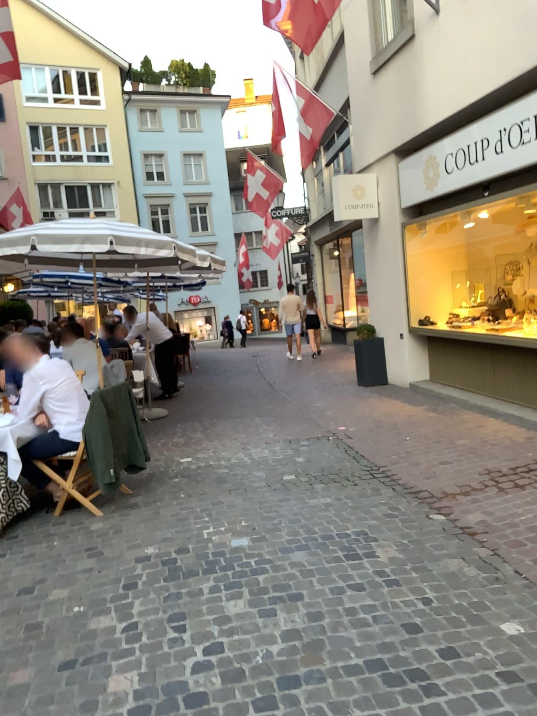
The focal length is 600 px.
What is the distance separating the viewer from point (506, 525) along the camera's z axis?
3.55m

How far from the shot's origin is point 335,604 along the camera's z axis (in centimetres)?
275

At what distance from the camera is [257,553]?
10.9 feet

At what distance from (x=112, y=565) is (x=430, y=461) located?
8.63 ft

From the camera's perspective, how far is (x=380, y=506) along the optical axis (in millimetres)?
4004

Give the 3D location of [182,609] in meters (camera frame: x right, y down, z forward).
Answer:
(-0.40, 1.21, 2.78)

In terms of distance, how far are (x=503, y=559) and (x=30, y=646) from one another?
236 cm

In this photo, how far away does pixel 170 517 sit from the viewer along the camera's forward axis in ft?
13.2

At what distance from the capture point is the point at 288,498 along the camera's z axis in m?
4.25

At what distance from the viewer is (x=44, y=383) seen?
432 centimetres

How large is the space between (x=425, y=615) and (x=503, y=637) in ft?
1.07

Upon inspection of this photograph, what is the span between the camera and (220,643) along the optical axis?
98.3 inches

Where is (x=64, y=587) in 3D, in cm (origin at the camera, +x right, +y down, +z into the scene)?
(-107, 125, 316)

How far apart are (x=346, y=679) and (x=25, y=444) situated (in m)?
2.87

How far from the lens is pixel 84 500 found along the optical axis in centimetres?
412

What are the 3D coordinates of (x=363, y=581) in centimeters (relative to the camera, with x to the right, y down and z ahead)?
(48, 114, 295)

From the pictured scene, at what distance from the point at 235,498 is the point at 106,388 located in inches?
48.4
